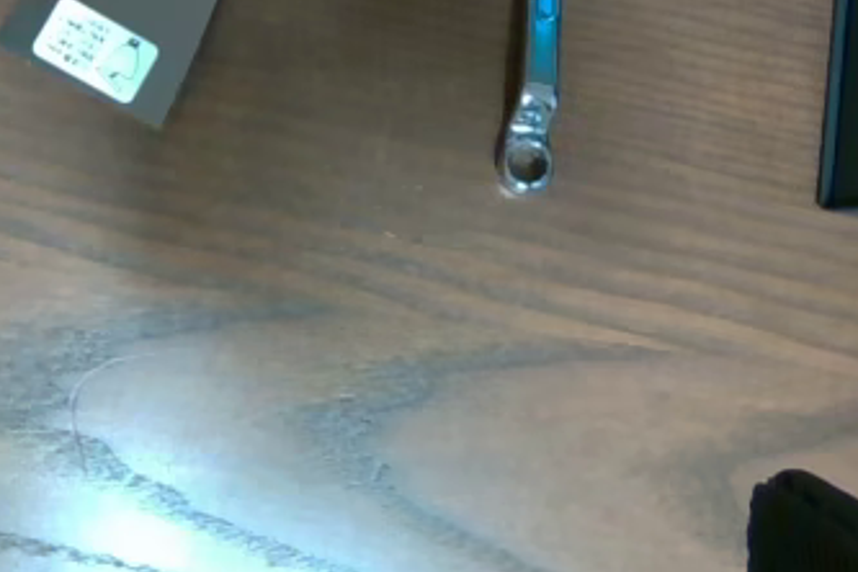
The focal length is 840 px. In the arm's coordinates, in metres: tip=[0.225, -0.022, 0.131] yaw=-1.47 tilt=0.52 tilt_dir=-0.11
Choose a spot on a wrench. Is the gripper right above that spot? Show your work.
Wrench: at (526, 163)
Spot straight below the gripper: (281, 364)
Gap right in the picture ~ 0.069 m
Gap up in the picture ~ 0.057 m
Picture right, in the arm's axes = (cos(yaw), sin(yaw)) = (cos(-1.47), sin(-1.47)) = (0.101, -0.995)
Picture up, in the arm's axes = (-sin(yaw), cos(yaw)) = (0.995, 0.101)
Move = gap right * picture right + gap up * picture up = 0.069 * (0.101, -0.995) + 0.057 * (0.995, 0.101) = (0.064, -0.063) m
Target = tip + move = (0.225, -0.022) + (0.064, -0.063) = (0.289, -0.085) m
Length of the move = sqrt(0.064**2 + (-0.063)**2) = 0.090 m
Lined up (within 0.02 m)? 0.090 >= 0.02, so no
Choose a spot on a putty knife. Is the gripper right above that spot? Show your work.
Putty knife: at (114, 11)
Spot straight below the gripper: (281, 364)
Gap right in the picture ~ -0.048 m
Gap up in the picture ~ 0.096 m
Picture right, in the arm's axes = (cos(yaw), sin(yaw)) = (cos(-1.47), sin(-1.47)) = (0.101, -0.995)
Picture up, in the arm's axes = (-sin(yaw), cos(yaw)) = (0.995, 0.101)
Move = gap right * picture right + gap up * picture up = -0.048 * (0.101, -0.995) + 0.096 * (0.995, 0.101) = (0.091, 0.057) m
Target = tip + move = (0.225, -0.022) + (0.091, 0.057) = (0.316, 0.035) m
Length of the move = sqrt(0.091**2 + 0.057**2) = 0.107 m
Lined up (within 0.02 m)? 0.107 >= 0.02, so no
